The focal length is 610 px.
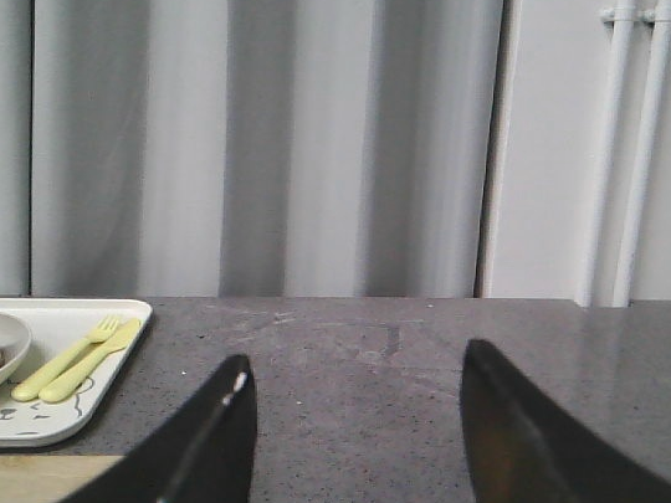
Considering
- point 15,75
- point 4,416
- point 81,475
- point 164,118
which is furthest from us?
point 164,118

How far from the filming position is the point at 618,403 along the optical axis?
1.786 feet

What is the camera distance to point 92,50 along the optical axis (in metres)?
0.704

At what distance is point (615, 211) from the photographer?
29.33 inches

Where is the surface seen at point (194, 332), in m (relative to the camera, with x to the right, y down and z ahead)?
(-0.150, 0.085, 0.660)

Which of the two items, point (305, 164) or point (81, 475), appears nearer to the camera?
point (81, 475)

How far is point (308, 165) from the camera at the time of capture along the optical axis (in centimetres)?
76.6

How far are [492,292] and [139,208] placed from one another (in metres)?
0.467

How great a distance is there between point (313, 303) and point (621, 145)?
416 millimetres

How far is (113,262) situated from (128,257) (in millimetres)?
19

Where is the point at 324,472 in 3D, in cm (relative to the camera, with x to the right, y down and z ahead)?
(-0.7, 15.6, 44.3)

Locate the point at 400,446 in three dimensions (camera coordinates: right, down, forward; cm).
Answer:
(5.0, 14.9, 47.4)

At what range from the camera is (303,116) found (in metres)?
0.752

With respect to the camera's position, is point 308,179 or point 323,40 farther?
point 308,179

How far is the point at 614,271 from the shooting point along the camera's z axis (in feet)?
2.513

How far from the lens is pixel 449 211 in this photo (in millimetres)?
766

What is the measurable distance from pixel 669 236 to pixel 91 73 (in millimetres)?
728

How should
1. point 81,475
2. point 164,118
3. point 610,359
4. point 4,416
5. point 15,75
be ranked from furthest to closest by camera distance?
point 164,118 → point 15,75 → point 610,359 → point 4,416 → point 81,475

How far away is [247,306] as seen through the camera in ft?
2.424

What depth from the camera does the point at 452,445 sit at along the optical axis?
478 mm

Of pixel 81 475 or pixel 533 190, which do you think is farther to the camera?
pixel 533 190

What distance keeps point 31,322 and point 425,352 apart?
16.40 inches

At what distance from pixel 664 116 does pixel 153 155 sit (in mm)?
624
